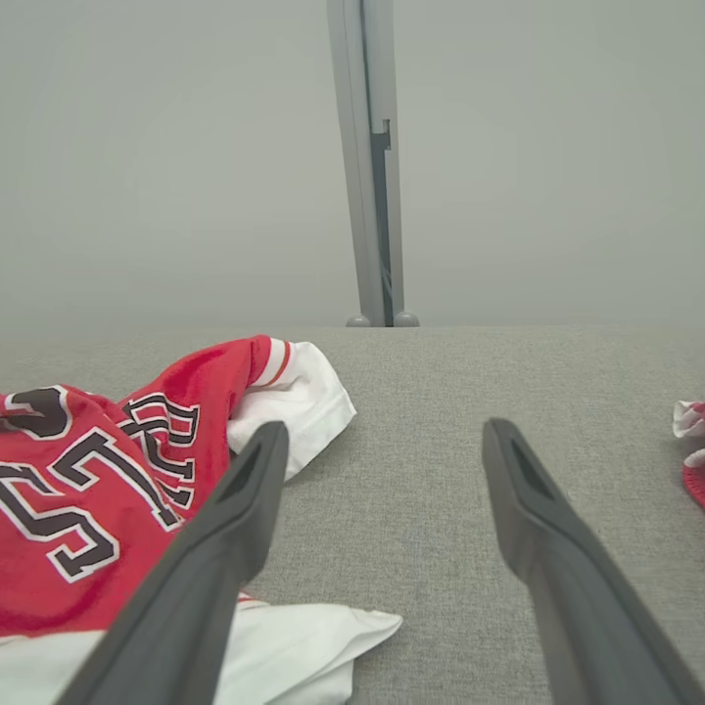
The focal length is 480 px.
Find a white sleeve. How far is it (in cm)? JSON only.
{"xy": [303, 399], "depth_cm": 27.8}
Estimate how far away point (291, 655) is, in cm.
17.2
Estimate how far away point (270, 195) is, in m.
0.658
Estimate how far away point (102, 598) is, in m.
0.180
